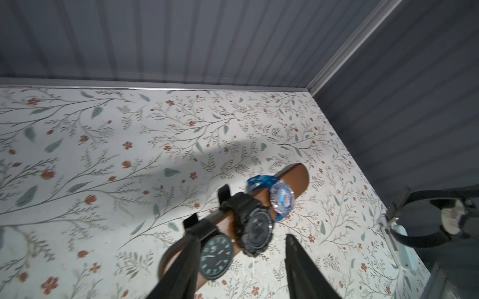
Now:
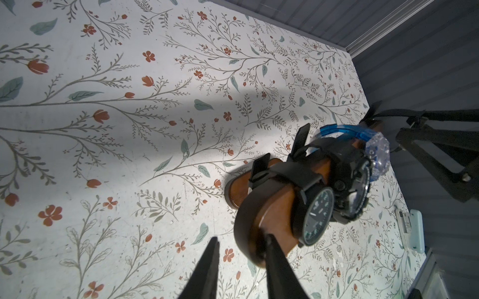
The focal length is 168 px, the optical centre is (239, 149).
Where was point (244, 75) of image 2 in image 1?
[207, 138]
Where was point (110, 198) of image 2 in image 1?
[95, 263]
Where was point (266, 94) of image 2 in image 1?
[228, 148]
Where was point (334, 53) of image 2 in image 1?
[293, 96]
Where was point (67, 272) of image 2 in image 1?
out of view
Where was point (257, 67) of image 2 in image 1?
[219, 128]
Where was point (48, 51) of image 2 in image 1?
[55, 161]
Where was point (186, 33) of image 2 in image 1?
[157, 119]
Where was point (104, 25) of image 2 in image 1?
[95, 132]
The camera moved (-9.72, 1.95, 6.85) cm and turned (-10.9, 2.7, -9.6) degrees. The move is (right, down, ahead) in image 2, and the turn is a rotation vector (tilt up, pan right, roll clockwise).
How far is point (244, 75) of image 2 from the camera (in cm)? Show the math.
In image 1: (207, 138)
Lens distortion: small, but non-square pixels can throw off triangulation
Estimated depth ~ 33.3 cm
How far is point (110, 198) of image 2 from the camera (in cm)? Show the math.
In image 1: (95, 263)
Lens distortion: small, but non-square pixels can throw off triangulation
Estimated depth ~ 18.4 cm
